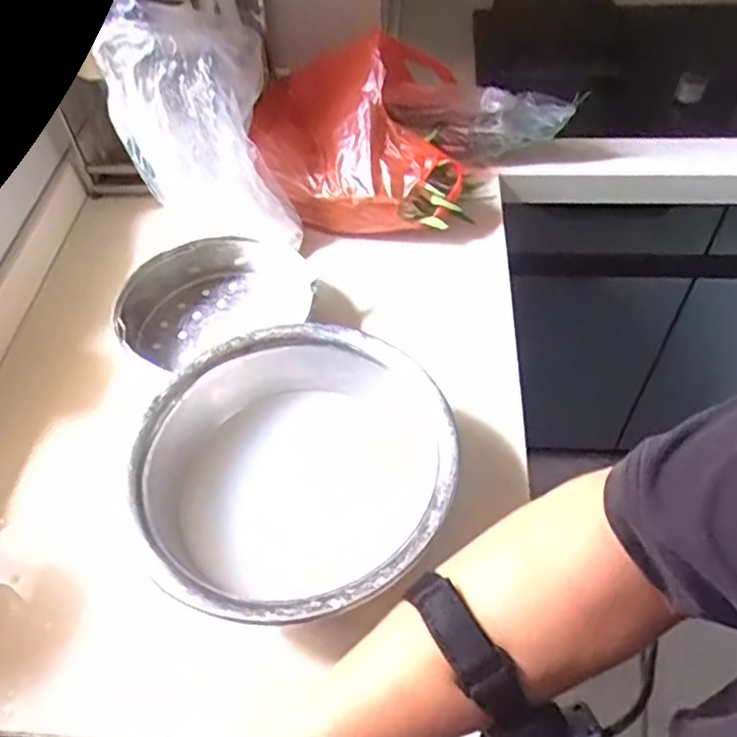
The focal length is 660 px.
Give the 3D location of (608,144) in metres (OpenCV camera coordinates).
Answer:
(0.327, -0.304, 0.897)

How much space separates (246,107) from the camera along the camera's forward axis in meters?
0.809

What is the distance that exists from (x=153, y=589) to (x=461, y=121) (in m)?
0.686

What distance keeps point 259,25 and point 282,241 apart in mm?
364

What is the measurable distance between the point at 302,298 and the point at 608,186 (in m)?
0.462

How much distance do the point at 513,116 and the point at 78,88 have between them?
0.556 m

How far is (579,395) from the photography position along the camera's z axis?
1.510m

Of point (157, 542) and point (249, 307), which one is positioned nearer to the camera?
point (157, 542)

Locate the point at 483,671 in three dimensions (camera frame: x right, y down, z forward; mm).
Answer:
(53, 141, 306)

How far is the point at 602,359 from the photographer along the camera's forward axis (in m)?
1.381

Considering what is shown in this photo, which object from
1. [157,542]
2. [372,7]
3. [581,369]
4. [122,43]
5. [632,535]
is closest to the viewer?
[632,535]

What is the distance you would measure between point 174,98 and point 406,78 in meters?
0.325

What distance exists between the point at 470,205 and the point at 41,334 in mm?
556

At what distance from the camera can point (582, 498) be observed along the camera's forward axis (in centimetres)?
32.6

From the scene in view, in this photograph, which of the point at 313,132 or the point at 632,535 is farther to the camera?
the point at 313,132

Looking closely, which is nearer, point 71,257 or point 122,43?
point 122,43

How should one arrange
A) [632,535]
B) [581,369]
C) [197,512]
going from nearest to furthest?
[632,535]
[197,512]
[581,369]

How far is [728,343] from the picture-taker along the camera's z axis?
125.9cm

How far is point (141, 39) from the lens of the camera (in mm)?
698

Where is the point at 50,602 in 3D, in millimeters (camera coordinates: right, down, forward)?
(-288, 212, 598)

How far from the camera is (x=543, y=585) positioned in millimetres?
312

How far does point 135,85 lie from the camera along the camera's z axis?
2.384 ft

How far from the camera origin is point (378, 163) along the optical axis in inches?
30.78
